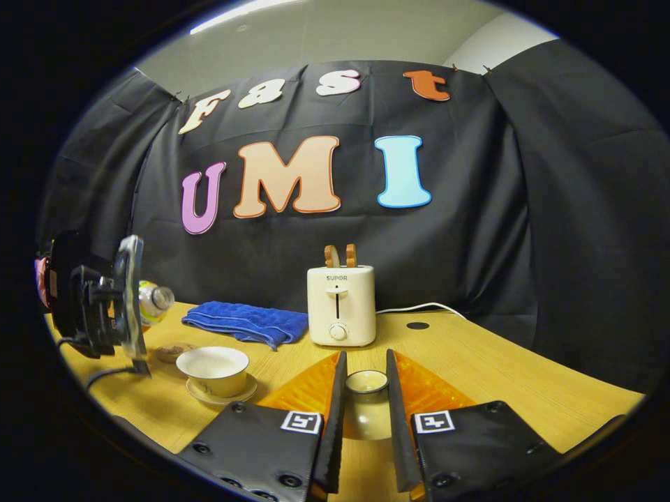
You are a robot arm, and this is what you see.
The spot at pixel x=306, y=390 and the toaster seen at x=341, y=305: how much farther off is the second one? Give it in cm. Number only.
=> 31.5
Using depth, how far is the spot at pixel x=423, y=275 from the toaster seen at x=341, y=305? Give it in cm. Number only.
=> 36.5
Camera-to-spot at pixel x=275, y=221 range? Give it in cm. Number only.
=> 75.0
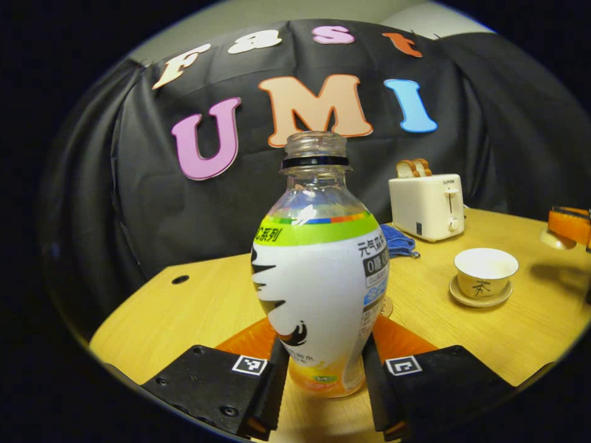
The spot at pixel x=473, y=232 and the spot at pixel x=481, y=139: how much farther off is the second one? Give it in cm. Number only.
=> 15.7
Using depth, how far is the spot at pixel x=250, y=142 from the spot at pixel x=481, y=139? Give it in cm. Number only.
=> 100.6
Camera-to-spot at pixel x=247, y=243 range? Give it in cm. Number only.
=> 71.0
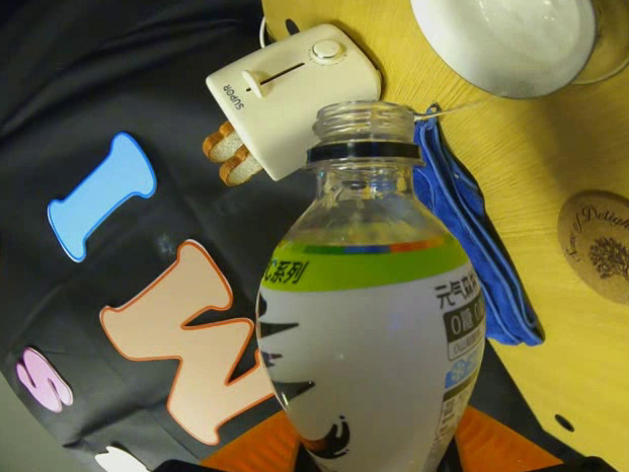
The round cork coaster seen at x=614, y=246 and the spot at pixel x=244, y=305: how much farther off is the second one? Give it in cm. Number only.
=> 43.7
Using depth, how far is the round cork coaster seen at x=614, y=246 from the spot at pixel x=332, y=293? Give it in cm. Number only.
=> 21.9
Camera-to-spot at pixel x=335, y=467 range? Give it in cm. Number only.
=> 7.2
